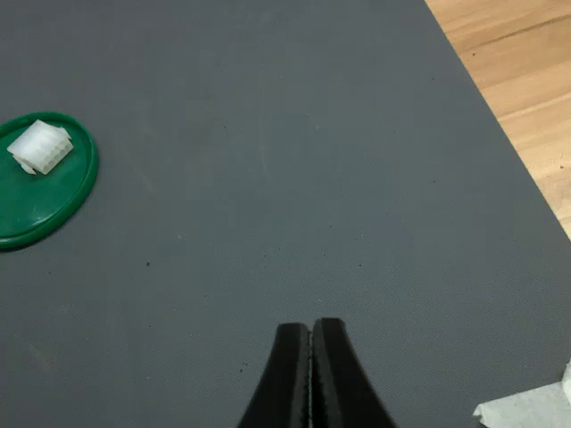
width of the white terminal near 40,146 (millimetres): 30
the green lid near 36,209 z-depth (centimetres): 29.4
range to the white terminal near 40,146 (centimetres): 30.1
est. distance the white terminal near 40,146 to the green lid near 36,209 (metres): 0.036
